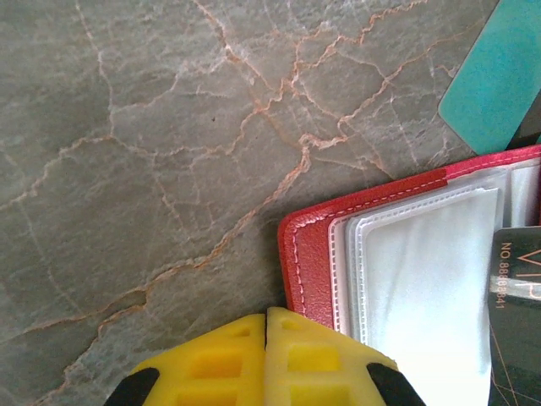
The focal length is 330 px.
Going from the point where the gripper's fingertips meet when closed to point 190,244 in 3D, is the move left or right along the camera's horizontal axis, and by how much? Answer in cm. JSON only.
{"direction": "left", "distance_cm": 2.0}

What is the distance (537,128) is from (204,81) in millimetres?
120

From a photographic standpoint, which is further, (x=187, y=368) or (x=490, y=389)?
(x=490, y=389)

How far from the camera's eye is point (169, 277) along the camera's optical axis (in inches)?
3.16

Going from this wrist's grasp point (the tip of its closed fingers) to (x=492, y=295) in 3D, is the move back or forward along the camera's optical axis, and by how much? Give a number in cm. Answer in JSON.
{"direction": "forward", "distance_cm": 1.8}

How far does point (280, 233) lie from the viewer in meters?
0.08

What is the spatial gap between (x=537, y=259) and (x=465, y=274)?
0.065ft

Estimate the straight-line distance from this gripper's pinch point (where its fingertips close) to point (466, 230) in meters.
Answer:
0.07

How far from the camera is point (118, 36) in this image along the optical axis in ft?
0.22

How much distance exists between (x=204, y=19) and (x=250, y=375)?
72 millimetres

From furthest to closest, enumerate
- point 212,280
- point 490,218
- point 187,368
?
point 490,218 → point 212,280 → point 187,368

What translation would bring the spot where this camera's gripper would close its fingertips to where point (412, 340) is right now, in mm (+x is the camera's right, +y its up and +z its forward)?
(45, -8, 11)

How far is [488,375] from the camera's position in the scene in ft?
0.40

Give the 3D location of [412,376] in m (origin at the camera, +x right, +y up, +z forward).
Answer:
(0.048, -0.057, 0.109)

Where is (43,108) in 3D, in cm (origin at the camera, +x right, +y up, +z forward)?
(-4.3, 1.8, 6.4)

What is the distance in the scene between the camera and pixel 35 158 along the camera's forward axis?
6.5cm

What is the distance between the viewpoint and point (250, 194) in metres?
0.08

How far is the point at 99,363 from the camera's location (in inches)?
3.08

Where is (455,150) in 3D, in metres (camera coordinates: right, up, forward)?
(0.061, 0.017, 0.106)

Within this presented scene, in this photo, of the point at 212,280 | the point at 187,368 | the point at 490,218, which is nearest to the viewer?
the point at 187,368

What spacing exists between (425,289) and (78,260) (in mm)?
96

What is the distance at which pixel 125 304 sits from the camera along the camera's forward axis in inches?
3.06

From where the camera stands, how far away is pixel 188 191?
0.08 meters

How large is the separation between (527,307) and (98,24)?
13.9 centimetres

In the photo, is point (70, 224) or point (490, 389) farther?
point (490, 389)

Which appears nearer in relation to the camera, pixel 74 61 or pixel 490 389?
pixel 74 61

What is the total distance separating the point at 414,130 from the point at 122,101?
0.262 ft
